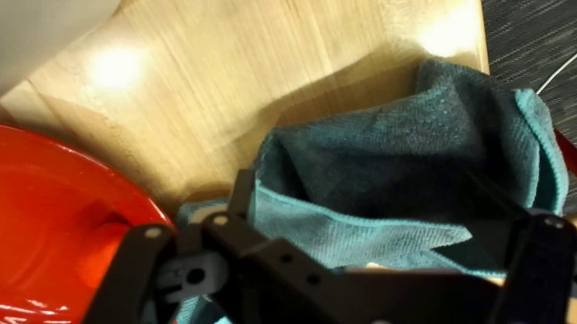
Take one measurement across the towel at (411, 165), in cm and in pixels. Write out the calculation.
Physical size ≈ 15.6 cm
Endpoints: (256, 158), (566, 172)
Size in pixels = sqrt((566 - 256)^2 + (172 - 158)^2) = 310 px
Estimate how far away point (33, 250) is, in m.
0.293
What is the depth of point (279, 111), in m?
0.231
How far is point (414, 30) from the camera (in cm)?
20.7
